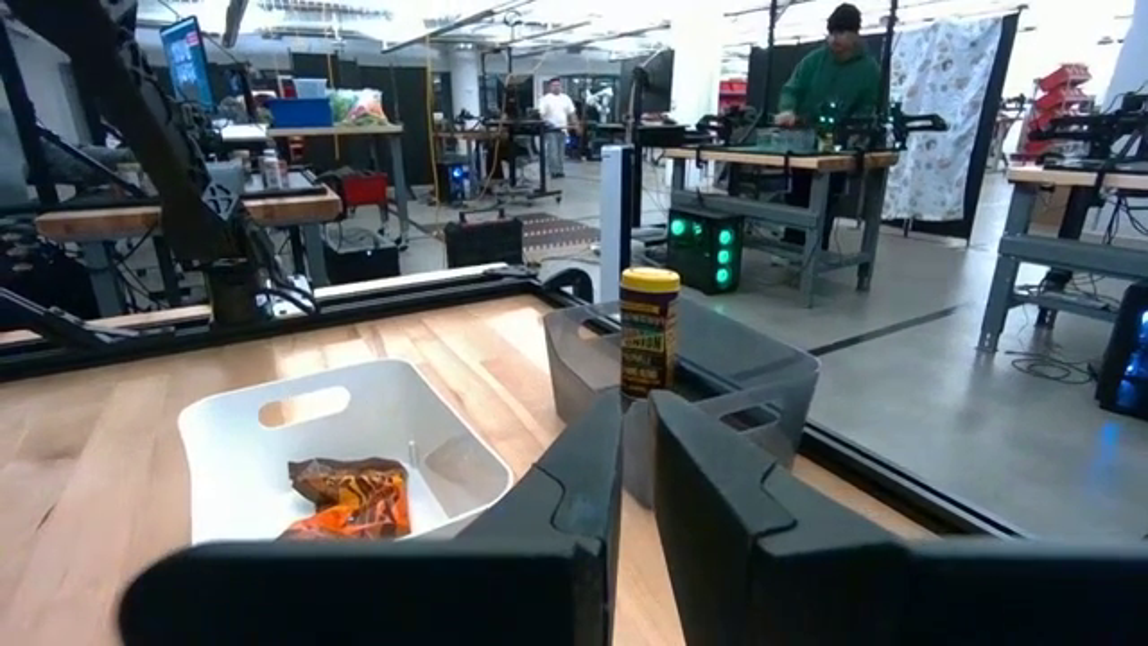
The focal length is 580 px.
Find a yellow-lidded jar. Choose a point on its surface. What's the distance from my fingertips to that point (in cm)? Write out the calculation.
Where the fingertips would meet: pixel (627, 421), depth ≈ 10.9 cm
Yellow-lidded jar: pixel (652, 286), depth ≈ 49.5 cm
Forward = object depth − fingertip depth = 49.5 − 10.9 = 38.6 cm
Right of the fingertips ≈ 5.8 cm
Down from the fingertips ≈ -4.9 cm
Distance = √(forward² + right² + down²) = √(38.6² + 5.8² + (-4.9)²) = 39.3 cm
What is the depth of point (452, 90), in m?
5.093
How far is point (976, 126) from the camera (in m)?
4.186
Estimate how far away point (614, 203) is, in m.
2.961
